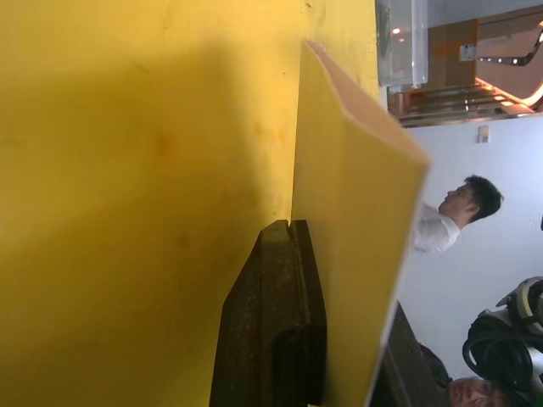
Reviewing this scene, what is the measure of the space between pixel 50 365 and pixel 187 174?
0.147 ft

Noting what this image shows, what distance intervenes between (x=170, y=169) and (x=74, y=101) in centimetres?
2.4

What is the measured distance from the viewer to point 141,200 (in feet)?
0.23

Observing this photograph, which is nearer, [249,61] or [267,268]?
[267,268]

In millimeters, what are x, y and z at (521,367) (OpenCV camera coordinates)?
(218, 143, 294)

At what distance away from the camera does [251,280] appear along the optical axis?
70 mm

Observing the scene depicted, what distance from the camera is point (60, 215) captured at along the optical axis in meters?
0.06

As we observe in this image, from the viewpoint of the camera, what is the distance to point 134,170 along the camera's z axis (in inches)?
2.69

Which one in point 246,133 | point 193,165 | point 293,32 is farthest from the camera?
point 293,32

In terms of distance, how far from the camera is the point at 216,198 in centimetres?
8.7

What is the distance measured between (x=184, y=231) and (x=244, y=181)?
29 millimetres

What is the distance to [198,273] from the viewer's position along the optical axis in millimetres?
78

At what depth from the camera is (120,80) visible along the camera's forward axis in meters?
0.07

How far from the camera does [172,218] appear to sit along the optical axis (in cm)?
7.4

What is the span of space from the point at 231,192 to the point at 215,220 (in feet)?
0.04

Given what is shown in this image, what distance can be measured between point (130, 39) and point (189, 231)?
42 millimetres

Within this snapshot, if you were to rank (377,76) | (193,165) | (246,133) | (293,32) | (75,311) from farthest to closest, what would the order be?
(377,76)
(293,32)
(246,133)
(193,165)
(75,311)

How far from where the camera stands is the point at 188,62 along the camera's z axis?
0.08 meters

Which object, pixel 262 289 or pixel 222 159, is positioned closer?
pixel 262 289

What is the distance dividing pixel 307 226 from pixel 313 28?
108 mm

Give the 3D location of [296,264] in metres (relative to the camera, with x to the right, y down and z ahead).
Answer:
(0.005, 0.012, 0.069)

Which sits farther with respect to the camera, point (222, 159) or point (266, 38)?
point (266, 38)

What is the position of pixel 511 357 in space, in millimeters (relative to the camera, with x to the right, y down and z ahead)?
(215, 137, 302)
